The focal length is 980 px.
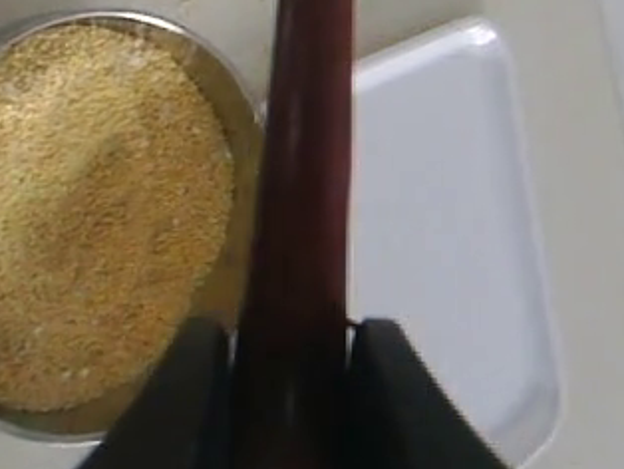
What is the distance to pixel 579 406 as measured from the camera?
64.0 cm

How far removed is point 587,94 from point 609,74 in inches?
1.11

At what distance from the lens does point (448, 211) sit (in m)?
0.53

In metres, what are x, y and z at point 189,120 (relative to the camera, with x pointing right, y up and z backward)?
(-0.044, 0.041, -0.351)

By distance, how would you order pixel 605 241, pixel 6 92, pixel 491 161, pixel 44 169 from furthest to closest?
pixel 605 241 → pixel 491 161 → pixel 44 169 → pixel 6 92

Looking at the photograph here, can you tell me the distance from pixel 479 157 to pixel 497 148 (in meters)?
0.02

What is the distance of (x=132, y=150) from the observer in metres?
0.34

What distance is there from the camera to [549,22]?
0.57m

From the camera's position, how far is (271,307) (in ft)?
0.36

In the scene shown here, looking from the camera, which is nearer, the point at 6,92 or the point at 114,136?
the point at 6,92

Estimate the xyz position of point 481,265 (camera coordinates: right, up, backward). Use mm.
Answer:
(94, -17, -551)

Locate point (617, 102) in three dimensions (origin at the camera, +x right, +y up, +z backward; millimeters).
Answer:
(197, 86, -633)

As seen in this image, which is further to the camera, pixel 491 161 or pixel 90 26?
pixel 491 161

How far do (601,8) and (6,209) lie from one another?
0.43 meters

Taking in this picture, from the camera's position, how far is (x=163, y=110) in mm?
346

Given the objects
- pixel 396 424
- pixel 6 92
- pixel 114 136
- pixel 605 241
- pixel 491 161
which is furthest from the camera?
pixel 605 241

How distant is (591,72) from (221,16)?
293 mm

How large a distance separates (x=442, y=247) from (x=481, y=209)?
38 millimetres

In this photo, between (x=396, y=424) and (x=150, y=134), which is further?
(x=150, y=134)

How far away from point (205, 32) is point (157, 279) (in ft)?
0.36

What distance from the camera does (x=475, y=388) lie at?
0.56m

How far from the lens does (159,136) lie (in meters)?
0.35

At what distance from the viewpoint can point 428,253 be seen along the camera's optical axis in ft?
1.70
